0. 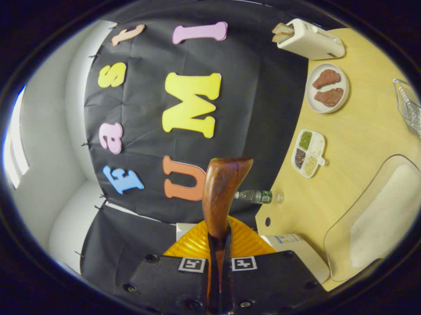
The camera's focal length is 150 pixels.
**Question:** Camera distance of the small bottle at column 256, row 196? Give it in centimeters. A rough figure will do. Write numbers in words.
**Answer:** Fifty-three centimetres

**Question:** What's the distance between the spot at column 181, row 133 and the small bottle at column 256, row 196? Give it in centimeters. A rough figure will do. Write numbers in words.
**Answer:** Fifty-one centimetres

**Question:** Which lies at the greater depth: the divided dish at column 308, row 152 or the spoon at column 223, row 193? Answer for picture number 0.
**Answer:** The divided dish

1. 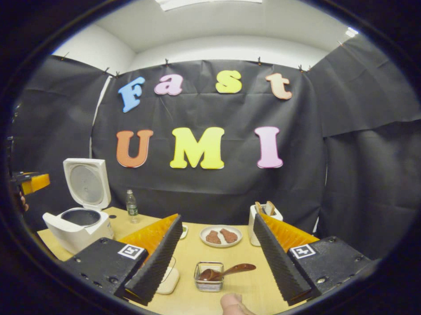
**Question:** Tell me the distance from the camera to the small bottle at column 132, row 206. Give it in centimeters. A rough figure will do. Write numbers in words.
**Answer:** Sixty-seven centimetres

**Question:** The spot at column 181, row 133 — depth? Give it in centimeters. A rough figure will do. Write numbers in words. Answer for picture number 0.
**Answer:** Seventy-three centimetres

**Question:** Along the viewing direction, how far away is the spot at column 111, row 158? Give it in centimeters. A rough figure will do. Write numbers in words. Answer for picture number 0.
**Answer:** Eighty-three centimetres

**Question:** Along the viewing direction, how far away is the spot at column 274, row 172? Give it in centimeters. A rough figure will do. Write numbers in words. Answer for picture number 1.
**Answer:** Eighty-five centimetres

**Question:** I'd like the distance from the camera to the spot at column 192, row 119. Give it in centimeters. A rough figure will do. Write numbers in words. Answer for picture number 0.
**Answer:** Sixty-eight centimetres

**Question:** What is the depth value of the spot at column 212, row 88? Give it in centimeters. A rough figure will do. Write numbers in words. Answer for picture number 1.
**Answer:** Ninety-three centimetres

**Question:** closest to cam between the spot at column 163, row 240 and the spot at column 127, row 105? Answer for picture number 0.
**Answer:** The spot at column 127, row 105

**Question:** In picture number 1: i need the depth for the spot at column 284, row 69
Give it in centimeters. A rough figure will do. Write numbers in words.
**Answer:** Eighty-seven centimetres

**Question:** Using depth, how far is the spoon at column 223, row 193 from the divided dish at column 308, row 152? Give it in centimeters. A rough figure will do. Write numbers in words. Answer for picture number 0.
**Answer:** Forty-nine centimetres

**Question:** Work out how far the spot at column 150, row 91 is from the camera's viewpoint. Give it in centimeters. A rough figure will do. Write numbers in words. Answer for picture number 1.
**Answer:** Ninety-six centimetres

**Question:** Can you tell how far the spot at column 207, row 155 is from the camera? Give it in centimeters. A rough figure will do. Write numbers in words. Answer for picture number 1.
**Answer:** Ninety-one centimetres

